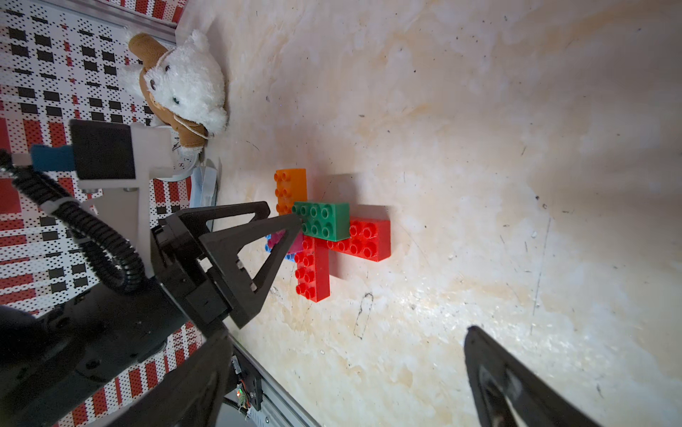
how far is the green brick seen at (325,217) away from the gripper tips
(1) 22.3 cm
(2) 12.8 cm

2

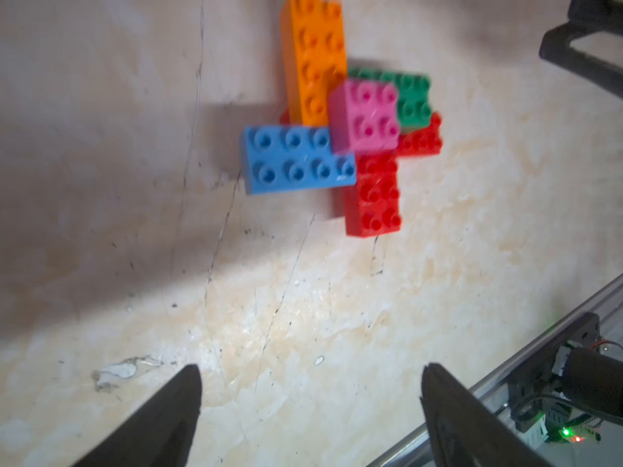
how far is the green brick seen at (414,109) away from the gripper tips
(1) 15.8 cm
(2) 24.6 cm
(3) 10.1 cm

1

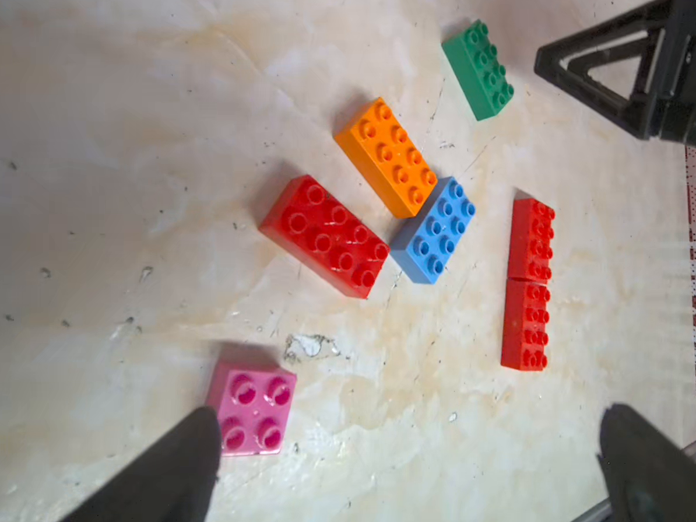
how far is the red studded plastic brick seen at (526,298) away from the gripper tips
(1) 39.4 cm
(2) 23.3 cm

2

